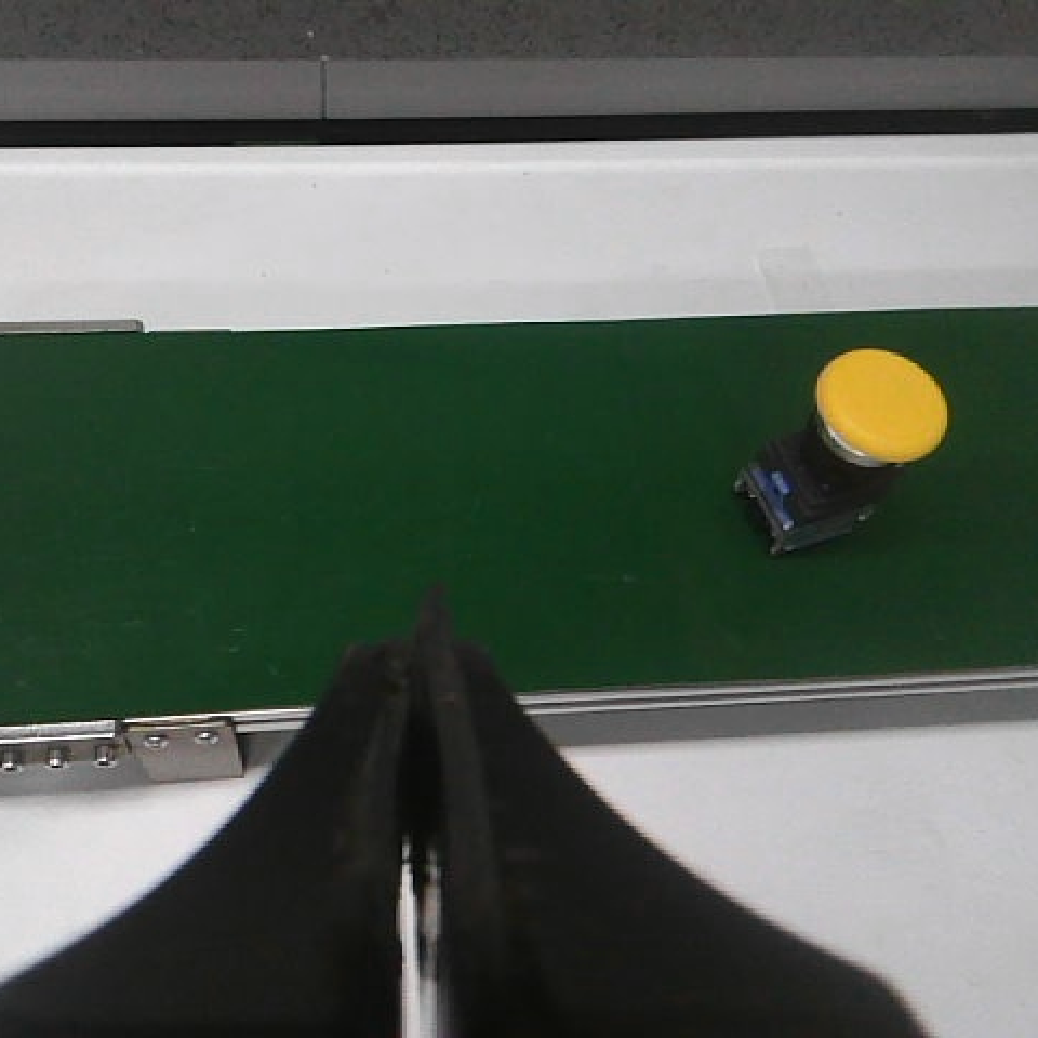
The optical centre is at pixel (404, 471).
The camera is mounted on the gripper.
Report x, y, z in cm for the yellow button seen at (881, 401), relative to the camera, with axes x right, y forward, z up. 14.6, 32.7, 2.1
